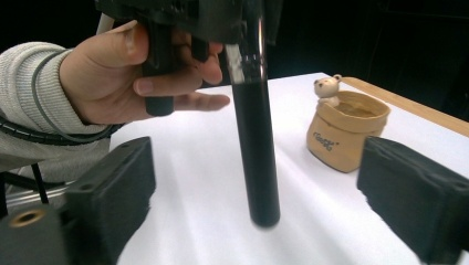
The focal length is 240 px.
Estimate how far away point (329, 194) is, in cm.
26.2
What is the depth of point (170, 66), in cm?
19.1
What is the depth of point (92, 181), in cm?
6.4
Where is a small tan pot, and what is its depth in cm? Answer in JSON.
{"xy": [344, 124], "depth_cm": 26.3}
